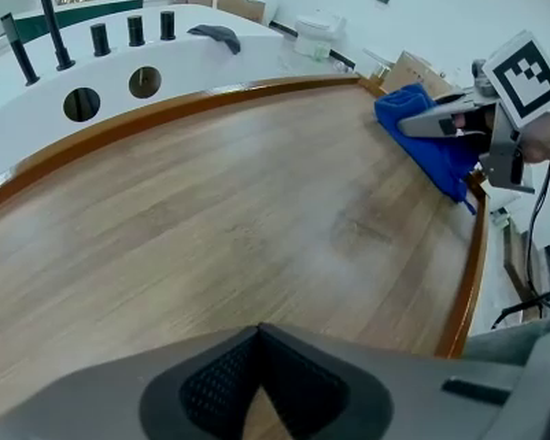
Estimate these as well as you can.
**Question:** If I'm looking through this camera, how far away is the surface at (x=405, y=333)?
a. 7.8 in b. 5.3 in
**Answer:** b

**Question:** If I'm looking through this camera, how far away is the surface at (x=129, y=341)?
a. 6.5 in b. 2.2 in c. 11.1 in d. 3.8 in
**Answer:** d

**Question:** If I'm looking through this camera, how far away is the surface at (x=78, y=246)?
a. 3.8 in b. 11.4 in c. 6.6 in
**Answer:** a

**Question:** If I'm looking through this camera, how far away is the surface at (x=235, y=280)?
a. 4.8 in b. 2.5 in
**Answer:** a

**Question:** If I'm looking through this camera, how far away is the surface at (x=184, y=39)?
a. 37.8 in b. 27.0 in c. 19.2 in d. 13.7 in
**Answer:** c

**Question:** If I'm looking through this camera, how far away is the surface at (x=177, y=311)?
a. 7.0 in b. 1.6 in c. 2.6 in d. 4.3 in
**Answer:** d

